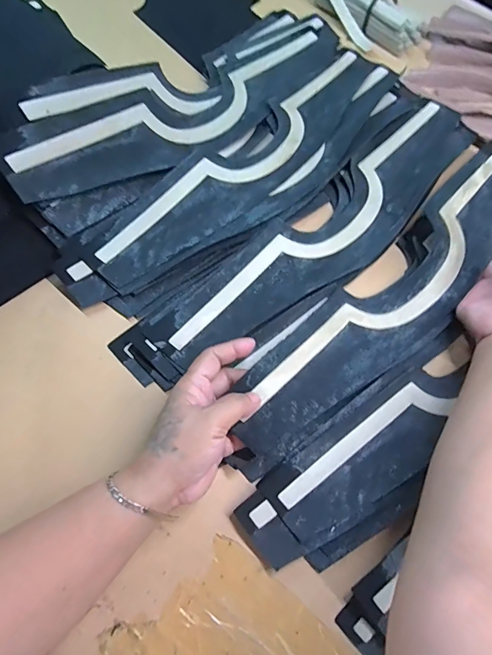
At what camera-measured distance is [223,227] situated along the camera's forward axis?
0.40m

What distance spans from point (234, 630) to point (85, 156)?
15.94 inches

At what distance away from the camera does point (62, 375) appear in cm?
34.0

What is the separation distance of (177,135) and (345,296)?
248 millimetres

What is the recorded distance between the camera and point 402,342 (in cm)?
35.9

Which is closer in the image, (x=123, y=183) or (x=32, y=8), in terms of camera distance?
(x=123, y=183)

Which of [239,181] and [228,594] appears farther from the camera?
[239,181]

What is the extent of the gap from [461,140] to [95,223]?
0.43 metres

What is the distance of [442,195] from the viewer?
0.40 meters

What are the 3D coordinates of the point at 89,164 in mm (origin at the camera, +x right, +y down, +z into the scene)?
(-144, -150, 364)

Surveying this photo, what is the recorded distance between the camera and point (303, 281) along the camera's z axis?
37.9 cm

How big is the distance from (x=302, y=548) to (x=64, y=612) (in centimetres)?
16.3

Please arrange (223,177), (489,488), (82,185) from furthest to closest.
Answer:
(223,177)
(82,185)
(489,488)

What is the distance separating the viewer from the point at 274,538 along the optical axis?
11.70 inches

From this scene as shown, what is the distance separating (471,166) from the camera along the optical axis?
0.44 m

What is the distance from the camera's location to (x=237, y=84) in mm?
471

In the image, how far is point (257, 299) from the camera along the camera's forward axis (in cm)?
37.1

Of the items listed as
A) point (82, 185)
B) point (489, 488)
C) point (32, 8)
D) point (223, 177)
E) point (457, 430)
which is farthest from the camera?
point (32, 8)

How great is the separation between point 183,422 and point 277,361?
0.10 metres

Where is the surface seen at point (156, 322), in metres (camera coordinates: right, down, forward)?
(-0.080, -0.005, 0.352)

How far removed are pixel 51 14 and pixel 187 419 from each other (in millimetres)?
535

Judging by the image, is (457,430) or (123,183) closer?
(457,430)

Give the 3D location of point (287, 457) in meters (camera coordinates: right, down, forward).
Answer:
(0.034, 0.107, 0.323)
